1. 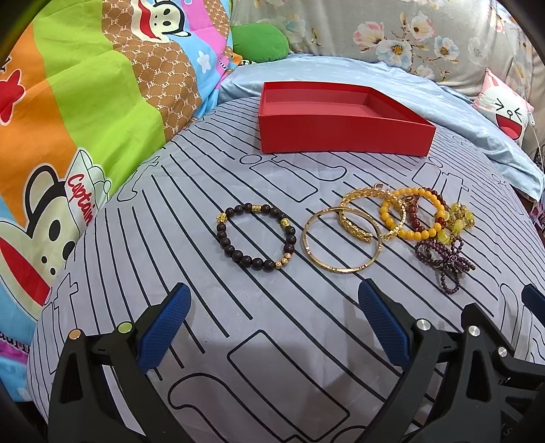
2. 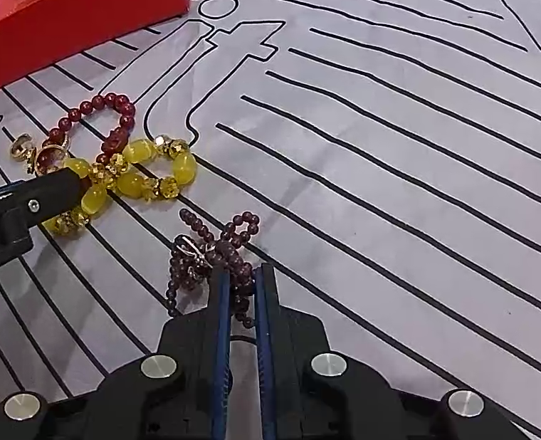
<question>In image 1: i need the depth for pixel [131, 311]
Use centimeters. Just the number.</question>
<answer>12</answer>
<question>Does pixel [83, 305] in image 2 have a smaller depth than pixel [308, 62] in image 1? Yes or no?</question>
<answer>Yes.</answer>
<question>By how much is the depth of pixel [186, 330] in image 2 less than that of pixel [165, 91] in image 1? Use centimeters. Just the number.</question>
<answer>20</answer>
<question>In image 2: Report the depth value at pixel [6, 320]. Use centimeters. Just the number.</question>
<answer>18</answer>
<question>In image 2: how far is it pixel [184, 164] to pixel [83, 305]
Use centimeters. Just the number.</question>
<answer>8</answer>
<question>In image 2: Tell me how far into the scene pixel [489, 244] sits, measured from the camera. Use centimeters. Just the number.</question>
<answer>14</answer>
